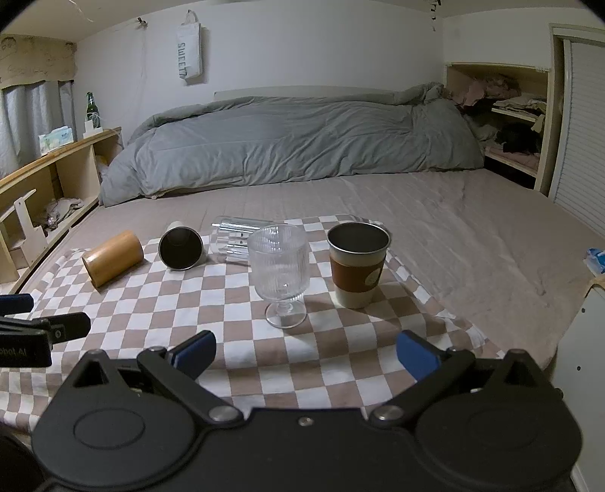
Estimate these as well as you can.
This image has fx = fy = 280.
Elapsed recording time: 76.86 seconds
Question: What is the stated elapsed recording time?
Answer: 76.86 seconds

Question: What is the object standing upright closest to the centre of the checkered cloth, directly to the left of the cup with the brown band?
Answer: It is a clear, stemmed drinking glass.

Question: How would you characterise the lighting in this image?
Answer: The scene is lit by soft, fairly even indoor light, and the objects are clearly visible.

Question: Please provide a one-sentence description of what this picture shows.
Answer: The picture shows a bedroom in which several cups and glasses, some upright and some lying on their sides, rest on a brown and white checkered cloth in front of a dark robotic gripper, with a grey duvet on the bed behind them.

Question: The spot at pixel (395, 97) is how far from the brown sleeve at (358, 264)? Report lengths in centimeters. A rough figure will do. Leave out the unit.
Answer: 144

